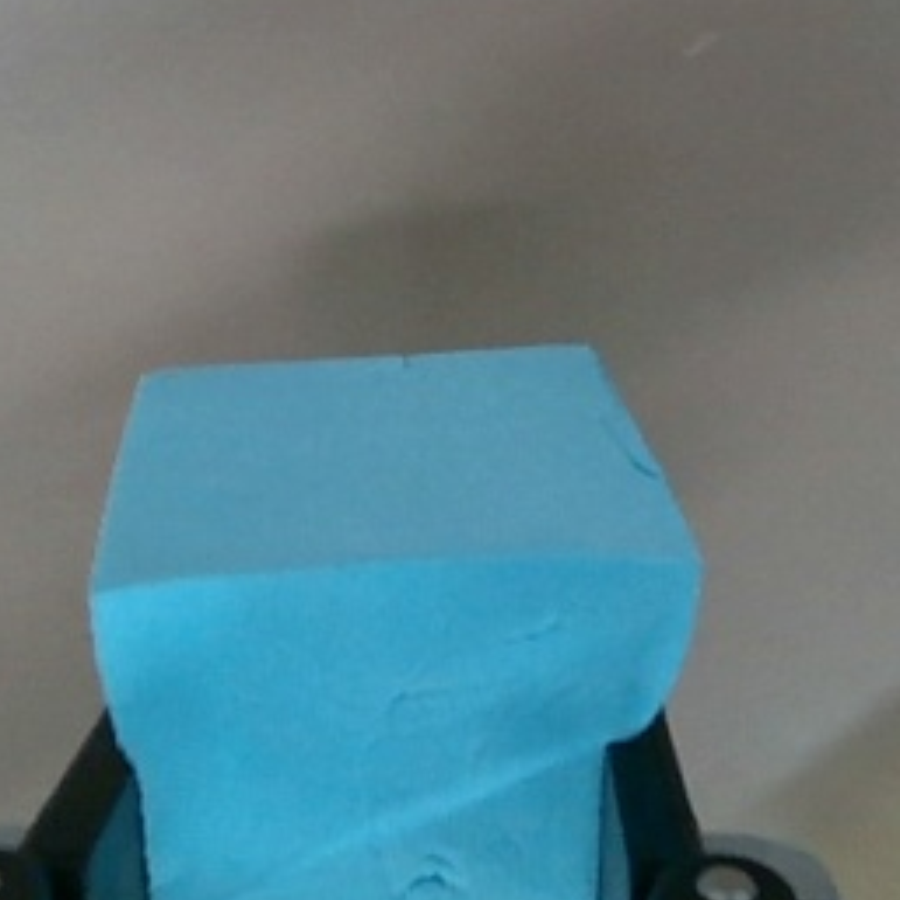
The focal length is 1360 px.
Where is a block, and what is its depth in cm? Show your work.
Position in the image: (393, 586)
Edges: (117, 723), (678, 667)
Apparent size = √((678 − 117)² + (723 − 667)²) = 564 px
Physical size ≈ 5.6 cm
Depth = focal length × physical size ÷ apparent size = 1360 × 5.6 ÷ 564 = 13.5 cm
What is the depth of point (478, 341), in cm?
29.1
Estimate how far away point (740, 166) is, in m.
0.282
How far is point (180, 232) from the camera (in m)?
0.275
